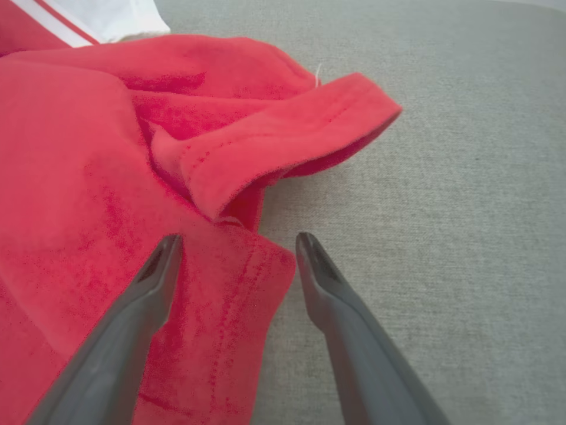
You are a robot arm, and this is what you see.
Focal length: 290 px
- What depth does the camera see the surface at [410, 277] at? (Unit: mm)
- 133 mm
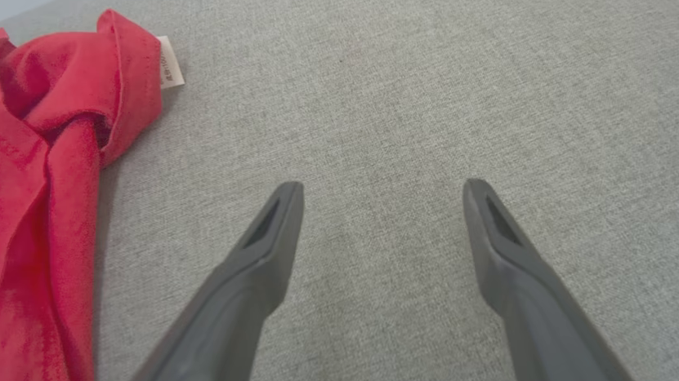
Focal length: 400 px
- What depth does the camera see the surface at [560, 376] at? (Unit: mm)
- 61 mm
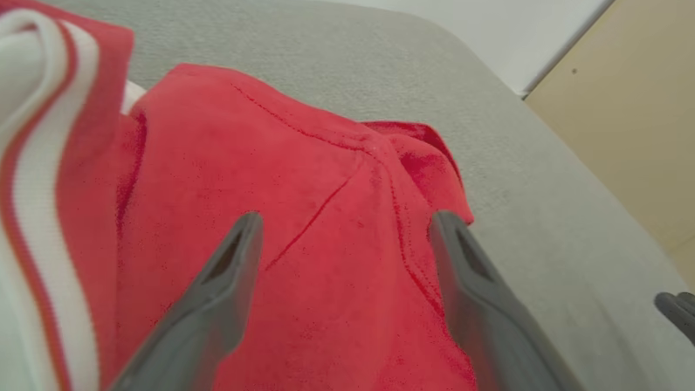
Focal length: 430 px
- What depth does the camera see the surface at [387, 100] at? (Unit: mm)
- 354 mm
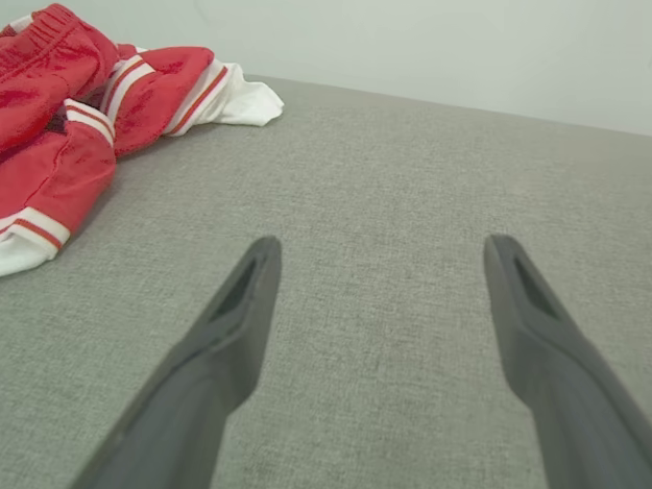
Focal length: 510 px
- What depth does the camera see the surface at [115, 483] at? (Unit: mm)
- 64 mm
